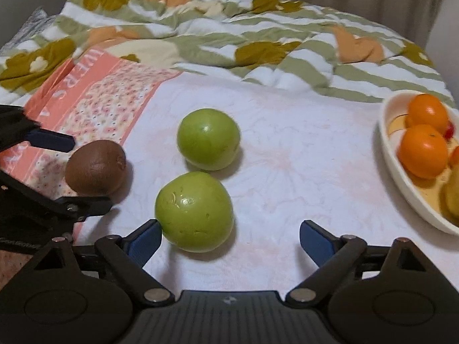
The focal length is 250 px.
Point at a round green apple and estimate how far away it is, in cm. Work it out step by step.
Position in the image: (193, 206)
Edges: (177, 177), (213, 249)
Size in pixels = √((213 - 177)² + (249 - 177)²) = 80 px
Physical size ≈ 5.4 cm
Distance from the camera = focal length · physical size / size in pixels = 250 · 5.4 / 80 = 16.9 cm
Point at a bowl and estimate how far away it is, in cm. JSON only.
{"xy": [394, 107], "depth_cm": 24.5}
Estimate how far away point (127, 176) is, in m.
0.222
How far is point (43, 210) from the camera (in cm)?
12.3
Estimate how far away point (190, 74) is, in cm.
35.5
